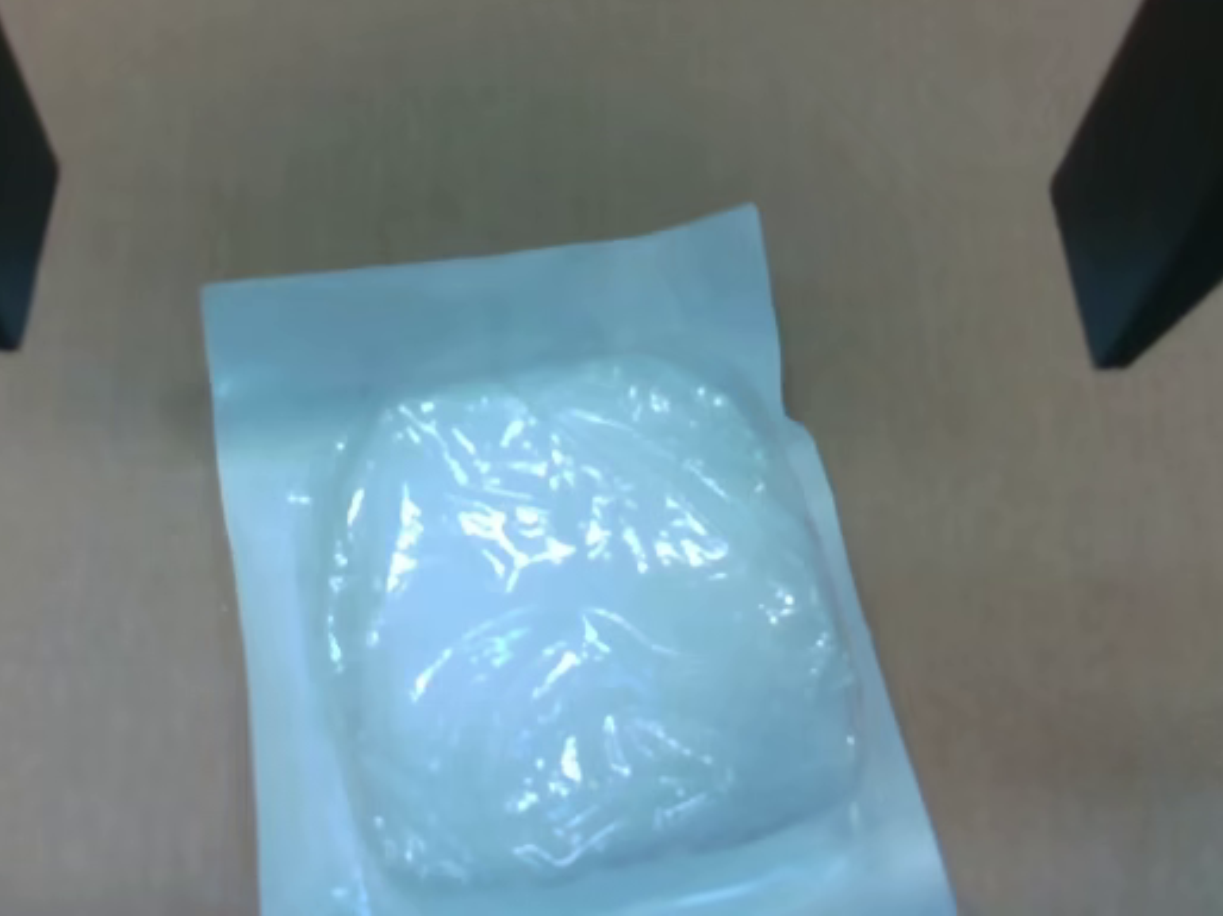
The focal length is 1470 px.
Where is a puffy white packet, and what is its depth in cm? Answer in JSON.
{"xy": [565, 672], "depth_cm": 14.0}
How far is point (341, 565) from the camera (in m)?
0.15
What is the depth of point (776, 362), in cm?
17.9
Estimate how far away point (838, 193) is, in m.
0.19
